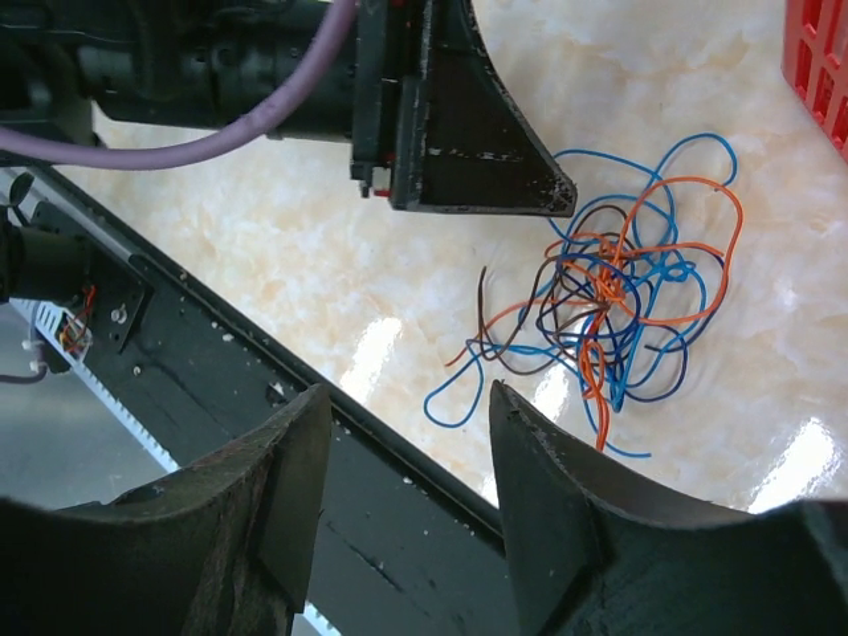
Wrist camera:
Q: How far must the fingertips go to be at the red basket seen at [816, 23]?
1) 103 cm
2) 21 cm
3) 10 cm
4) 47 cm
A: 2) 21 cm
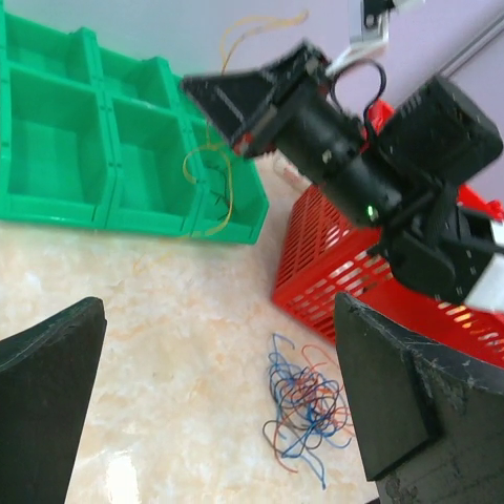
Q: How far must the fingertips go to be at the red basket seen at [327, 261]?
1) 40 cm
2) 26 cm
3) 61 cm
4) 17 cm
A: 1) 40 cm
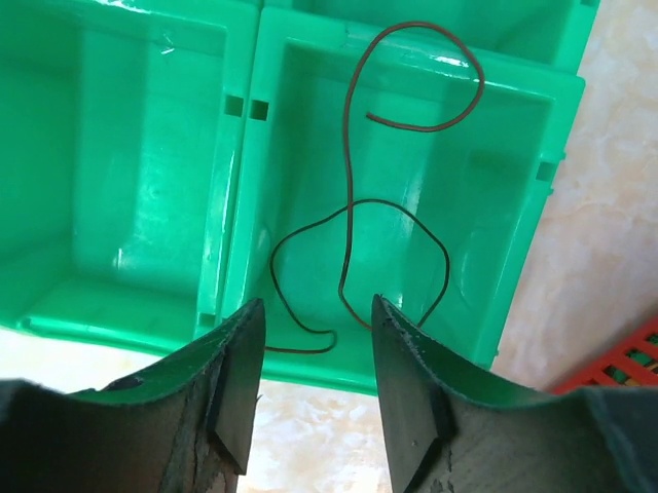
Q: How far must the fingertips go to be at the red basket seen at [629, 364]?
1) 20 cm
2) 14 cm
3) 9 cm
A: 1) 20 cm
